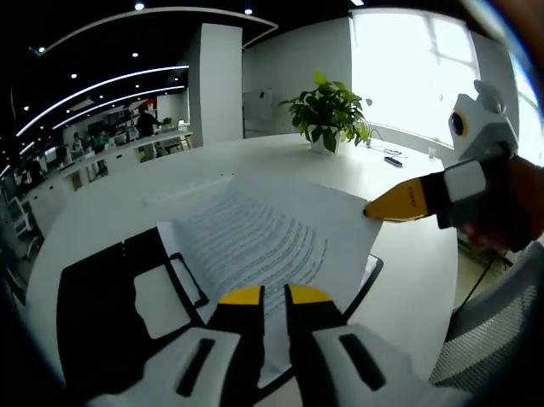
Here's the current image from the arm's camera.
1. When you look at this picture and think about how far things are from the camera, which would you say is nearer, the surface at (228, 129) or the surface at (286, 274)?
the surface at (286, 274)
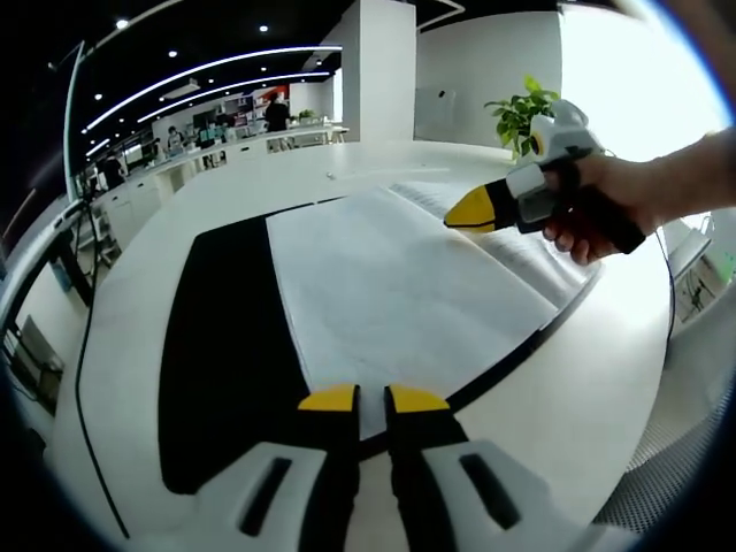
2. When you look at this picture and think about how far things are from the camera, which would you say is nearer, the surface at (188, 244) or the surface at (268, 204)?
the surface at (188, 244)
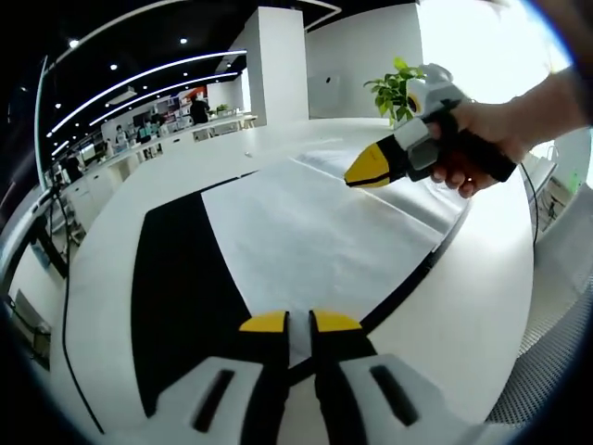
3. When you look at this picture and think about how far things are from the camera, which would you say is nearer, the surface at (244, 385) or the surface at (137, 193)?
the surface at (244, 385)
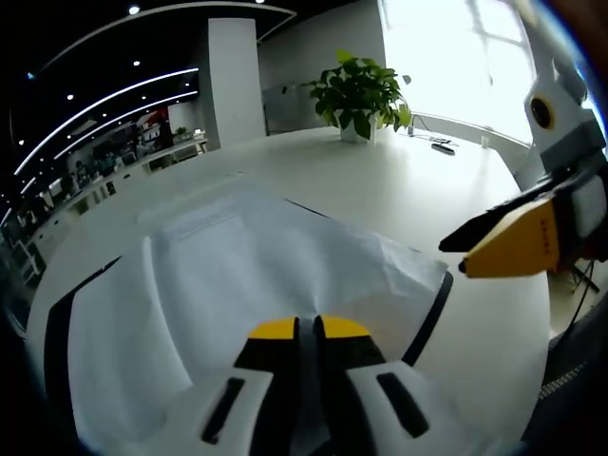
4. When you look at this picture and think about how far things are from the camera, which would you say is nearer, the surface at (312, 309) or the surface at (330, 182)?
the surface at (312, 309)
